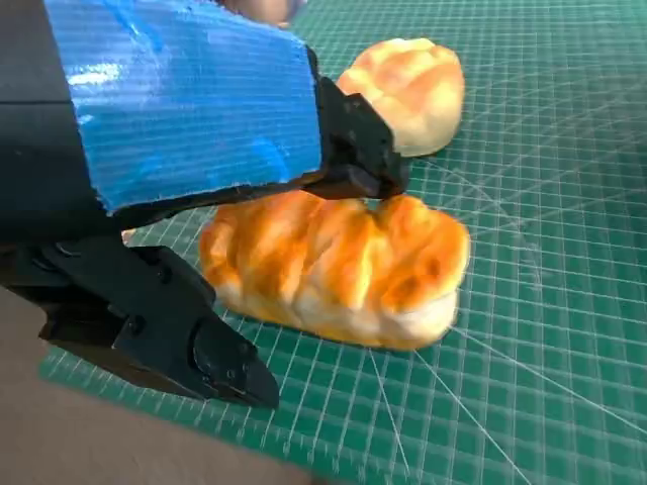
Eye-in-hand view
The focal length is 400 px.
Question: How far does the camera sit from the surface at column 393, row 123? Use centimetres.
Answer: About 20.3 cm.

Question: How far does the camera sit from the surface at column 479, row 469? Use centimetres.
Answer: About 13.0 cm.

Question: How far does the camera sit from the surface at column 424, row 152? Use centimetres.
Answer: About 21.9 cm.

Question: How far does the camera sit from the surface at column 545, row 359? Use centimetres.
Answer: About 14.8 cm.

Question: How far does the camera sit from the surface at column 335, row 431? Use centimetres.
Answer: About 14.3 cm.

